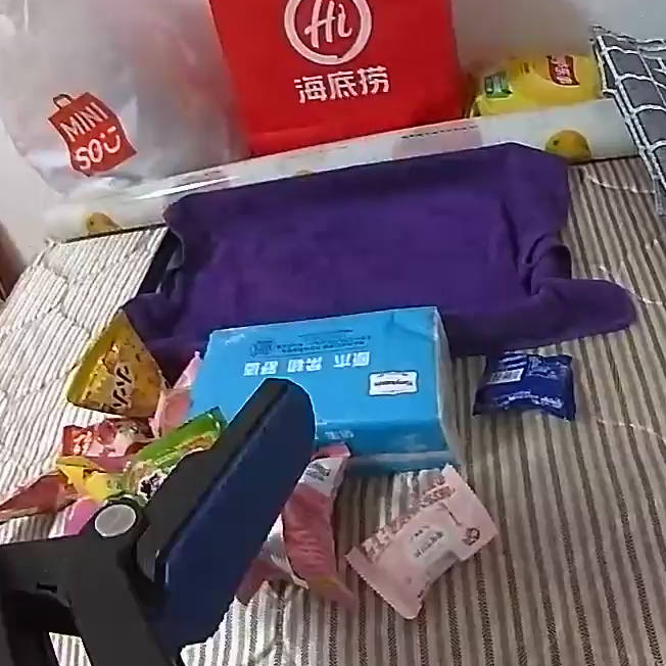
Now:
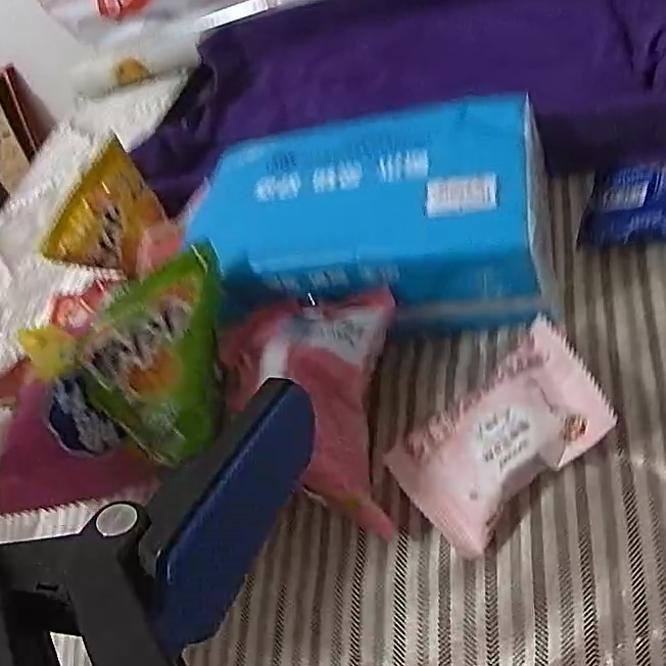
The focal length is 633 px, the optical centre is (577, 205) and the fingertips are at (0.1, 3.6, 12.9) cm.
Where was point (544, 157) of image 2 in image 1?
[450, 349]
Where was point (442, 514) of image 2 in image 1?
[388, 592]
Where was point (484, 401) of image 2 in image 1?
[413, 519]
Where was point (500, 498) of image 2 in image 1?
[426, 581]
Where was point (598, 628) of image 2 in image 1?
[494, 662]
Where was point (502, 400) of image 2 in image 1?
[425, 518]
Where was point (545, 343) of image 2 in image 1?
[452, 481]
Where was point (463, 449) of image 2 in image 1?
[400, 550]
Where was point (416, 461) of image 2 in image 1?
[368, 558]
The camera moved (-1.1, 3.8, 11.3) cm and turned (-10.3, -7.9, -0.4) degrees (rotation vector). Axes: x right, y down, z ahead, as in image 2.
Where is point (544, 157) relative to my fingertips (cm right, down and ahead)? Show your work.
Same point in image 1: (450, 349)
Lens distortion: small
With the camera's turn undone = (450, 349) rotated by (10.3, 7.9, 0.4) degrees = (540, 231)
Shift in y = 231 − 157 = 74 px
Pixels from centre = 231 − 205 = 26 px
Depth = (focal length × move down − pixels from centre × move ahead) / shift = (633 × 3.8 − 26 × 11.3) / 74 = (2405.4 − 293.8) / 74 = 2111.6 / 74 = 28.5 cm
Right of the camera = (x − centre x) × depth / focal length = (544 − 577) × 28.5 / 633 = -1.5 cm
Down from the camera = (y − centre y) × depth / focal length = (157 − 205) × 28.5 / 633 = -2.2 cm
Offset = (right, down, depth) − fingertips = (-1.5, -2.2, 28.5) − (0.1, 3.6, 12.9) = (-1.6, -5.8, 15.6) cm
Between the fingers? no
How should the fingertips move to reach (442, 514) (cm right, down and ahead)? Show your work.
Same point in image 1: (388, 592)
Lens distortion: too large to triangulate
Estimated depth ≈ 18.6 cm
Right of the camera ≈ -4.4 cm
Down from the camera ≈ 10.1 cm
Offset = (right, down, depth) − fingertips = (-4.4, 10.1, 18.6) − (0.1, 3.6, 12.9) = (-4.5, 6.5, 5.7) cm
Between the fingers? no
